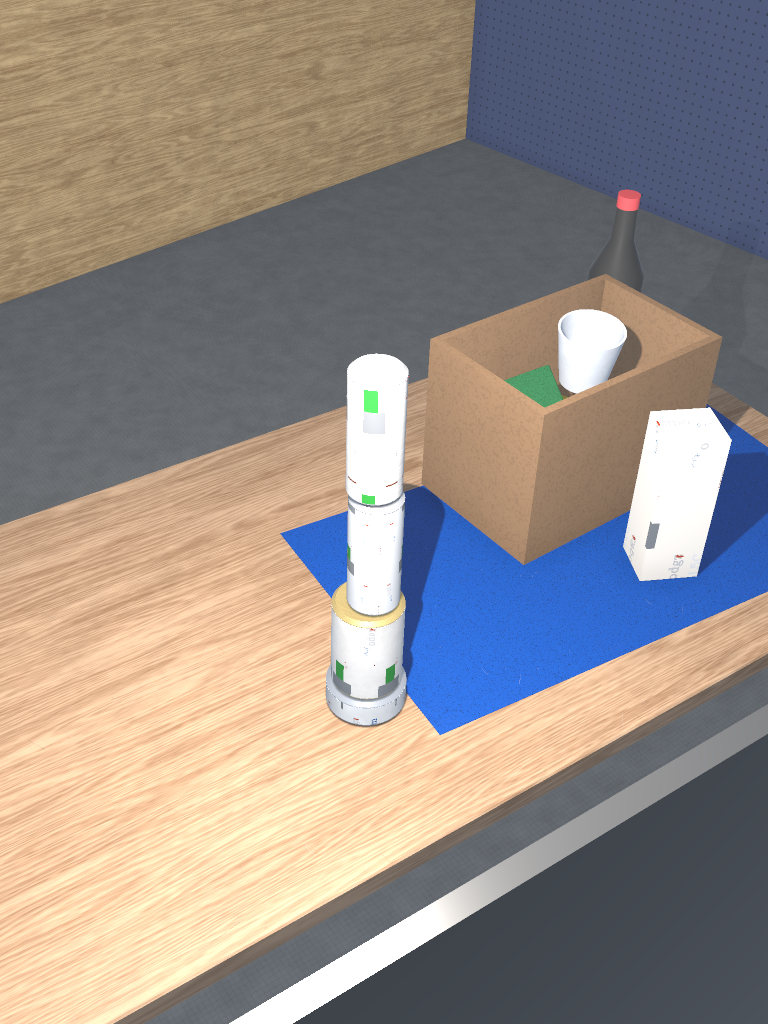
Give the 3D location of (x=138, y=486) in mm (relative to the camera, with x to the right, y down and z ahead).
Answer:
(-320, -33, 1563)

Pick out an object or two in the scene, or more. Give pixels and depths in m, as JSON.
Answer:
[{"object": "can", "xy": [365, 648], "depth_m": 1.185}]

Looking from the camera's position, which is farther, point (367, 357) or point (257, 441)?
point (257, 441)

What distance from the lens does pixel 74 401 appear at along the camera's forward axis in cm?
327.4

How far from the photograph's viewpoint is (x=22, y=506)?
2.91 metres

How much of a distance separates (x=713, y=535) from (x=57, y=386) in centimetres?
227.5

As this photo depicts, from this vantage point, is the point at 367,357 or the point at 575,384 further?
the point at 575,384

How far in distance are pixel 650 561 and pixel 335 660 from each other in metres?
0.43

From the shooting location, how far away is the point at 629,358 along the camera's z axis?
63.02 inches

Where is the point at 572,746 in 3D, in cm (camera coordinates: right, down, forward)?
(19.5, 24.3, 124.1)

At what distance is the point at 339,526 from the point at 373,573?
38.0cm

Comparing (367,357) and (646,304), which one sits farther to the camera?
(646,304)

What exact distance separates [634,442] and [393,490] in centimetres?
49.4

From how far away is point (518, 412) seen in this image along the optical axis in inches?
53.59

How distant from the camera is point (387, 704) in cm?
123.9

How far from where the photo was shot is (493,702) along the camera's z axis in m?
1.28

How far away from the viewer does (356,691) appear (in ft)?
4.02

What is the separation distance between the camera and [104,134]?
365.9cm
